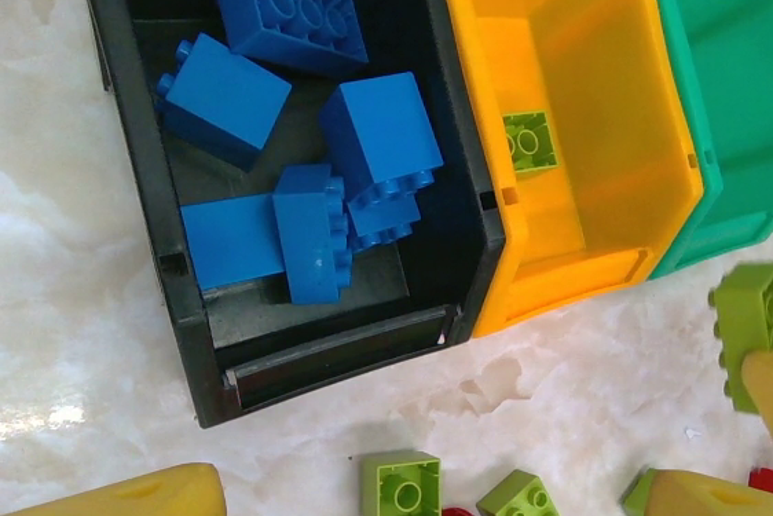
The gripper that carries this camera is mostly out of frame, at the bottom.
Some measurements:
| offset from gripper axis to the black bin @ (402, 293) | left 1.6 cm, down 4.4 cm |
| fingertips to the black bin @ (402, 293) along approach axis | 17.2 cm |
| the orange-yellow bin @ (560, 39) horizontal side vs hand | right |
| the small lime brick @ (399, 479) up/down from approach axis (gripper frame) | down 10.9 cm |
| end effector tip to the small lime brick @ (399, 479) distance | 15.8 cm |
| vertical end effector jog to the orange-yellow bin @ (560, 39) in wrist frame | up 7.0 cm |
